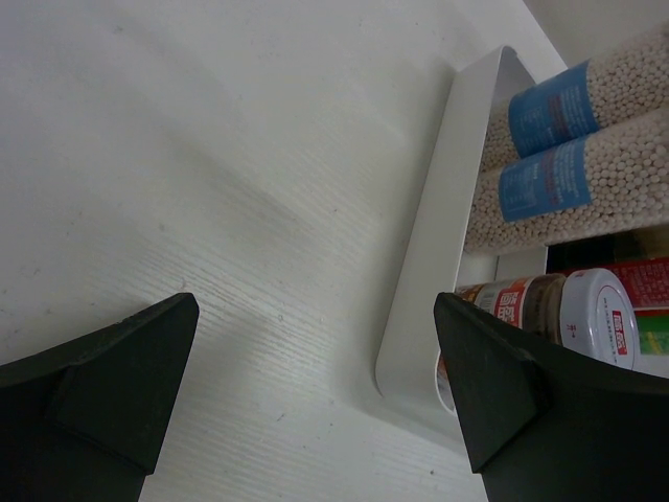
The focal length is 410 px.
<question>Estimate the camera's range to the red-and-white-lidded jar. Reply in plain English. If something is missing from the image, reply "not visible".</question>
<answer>Maybe 18.1 centimeters.</answer>
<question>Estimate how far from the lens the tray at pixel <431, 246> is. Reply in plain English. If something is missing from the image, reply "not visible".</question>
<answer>The camera is 23.8 centimeters from the tray at pixel <431, 246>.</answer>
